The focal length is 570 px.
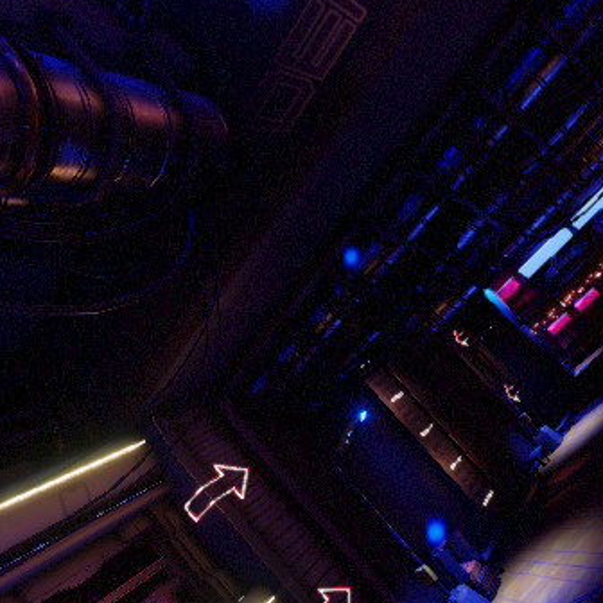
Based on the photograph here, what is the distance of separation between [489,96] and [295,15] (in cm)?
401

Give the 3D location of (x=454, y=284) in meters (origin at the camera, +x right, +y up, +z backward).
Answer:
(6.30, 0.61, -22.75)

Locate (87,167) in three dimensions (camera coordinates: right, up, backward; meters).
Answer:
(-2.83, 1.74, -8.73)

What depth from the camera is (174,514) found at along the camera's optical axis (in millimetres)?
13485

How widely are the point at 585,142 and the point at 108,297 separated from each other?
1627 cm

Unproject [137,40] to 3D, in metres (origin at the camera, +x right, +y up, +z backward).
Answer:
(-2.42, 3.96, -10.05)

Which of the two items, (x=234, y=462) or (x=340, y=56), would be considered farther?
(x=234, y=462)

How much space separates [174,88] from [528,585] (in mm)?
13355

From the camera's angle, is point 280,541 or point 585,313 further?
point 585,313

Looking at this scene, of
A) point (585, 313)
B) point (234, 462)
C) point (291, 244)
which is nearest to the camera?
point (291, 244)

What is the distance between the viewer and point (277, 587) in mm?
12402

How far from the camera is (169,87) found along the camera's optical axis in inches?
392

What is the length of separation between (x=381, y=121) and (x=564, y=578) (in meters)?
10.7

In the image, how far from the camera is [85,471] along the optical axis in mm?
12456

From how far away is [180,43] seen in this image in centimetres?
1110

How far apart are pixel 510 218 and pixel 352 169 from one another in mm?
12155

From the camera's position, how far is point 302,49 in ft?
33.0

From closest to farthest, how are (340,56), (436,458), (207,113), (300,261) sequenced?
(340,56)
(207,113)
(300,261)
(436,458)

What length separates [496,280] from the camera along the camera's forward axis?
43.1m

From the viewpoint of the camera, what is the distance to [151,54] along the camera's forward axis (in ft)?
33.3

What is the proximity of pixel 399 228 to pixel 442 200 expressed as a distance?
1171 millimetres

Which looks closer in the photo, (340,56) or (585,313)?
(340,56)

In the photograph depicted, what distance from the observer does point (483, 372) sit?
25759 millimetres
